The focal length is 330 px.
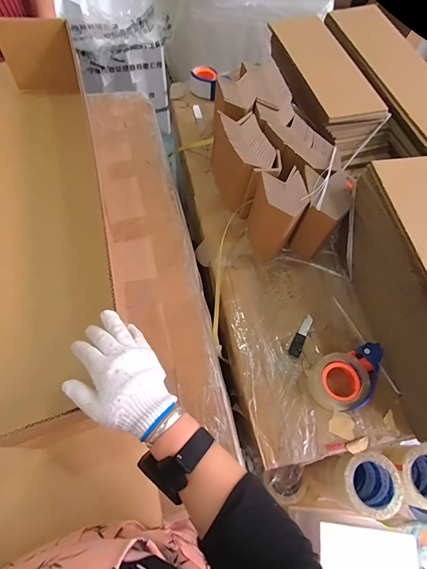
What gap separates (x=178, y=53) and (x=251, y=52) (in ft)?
1.288

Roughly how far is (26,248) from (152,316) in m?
0.328

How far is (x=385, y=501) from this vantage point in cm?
62.4

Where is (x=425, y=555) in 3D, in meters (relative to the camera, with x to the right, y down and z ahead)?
(0.470, 0.603, 0.725)

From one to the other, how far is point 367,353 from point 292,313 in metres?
0.170

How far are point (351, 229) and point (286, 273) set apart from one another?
17.1cm

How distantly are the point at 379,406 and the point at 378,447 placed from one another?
76 mm

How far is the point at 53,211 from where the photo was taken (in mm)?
744

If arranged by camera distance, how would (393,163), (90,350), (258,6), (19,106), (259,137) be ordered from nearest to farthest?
(90,350) < (393,163) < (259,137) < (19,106) < (258,6)

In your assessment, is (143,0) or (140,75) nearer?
(143,0)

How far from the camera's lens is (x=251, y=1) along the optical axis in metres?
1.380

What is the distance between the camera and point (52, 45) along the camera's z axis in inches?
32.74

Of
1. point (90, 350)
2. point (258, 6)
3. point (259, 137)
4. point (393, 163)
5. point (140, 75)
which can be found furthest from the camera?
point (140, 75)

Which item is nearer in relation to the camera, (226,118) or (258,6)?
(226,118)

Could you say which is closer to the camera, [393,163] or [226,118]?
[393,163]

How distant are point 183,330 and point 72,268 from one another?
304 millimetres

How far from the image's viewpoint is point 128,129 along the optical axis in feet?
2.967

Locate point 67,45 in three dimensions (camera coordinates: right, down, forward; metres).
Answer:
(-0.376, -0.616, 0.840)

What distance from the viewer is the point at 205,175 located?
0.898 meters

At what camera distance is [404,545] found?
22.11 inches

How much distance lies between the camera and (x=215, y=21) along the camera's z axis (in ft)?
4.971

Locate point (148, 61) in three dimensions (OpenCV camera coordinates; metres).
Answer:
(-0.322, -1.112, 1.625)

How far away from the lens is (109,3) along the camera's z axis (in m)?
1.497
